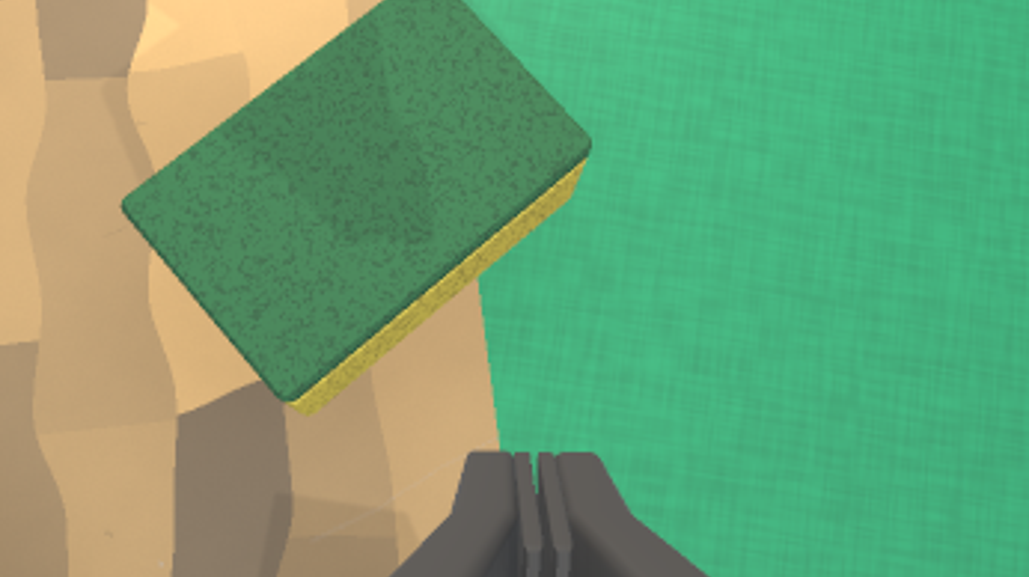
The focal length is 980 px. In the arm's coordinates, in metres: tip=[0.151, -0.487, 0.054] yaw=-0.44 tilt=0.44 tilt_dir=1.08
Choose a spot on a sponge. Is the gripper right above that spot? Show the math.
Sponge: pixel (361, 191)
Spot straight below the gripper: (498, 498)
Gap right in the image ≈ -0.032 m
Gap up in the image ≈ 0.063 m
Image right, in the arm's axes = (cos(yaw), sin(yaw)) = (cos(-0.44), sin(-0.44)) = (0.905, -0.426)
Image up, in the arm's axes = (-sin(yaw), cos(yaw)) = (0.426, 0.905)
Move = gap right × image right + gap up × image up = -0.032 × (0.905, -0.426) + 0.063 × (0.426, 0.905) = (-0.002, 0.071) m
New position = tip + move = (0.151, -0.487) + (-0.002, 0.071) = (0.149, -0.416) m
Distance to move = √((-0.002)² + 0.071²) = 0.071 m
Lined up (within 0.02 m)? 0.071 ≥ 0.02, so no
